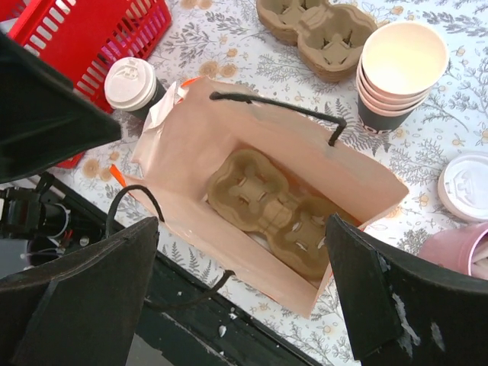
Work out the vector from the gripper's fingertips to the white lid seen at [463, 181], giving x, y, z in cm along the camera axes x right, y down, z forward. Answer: (29.8, -2.6, 25.2)
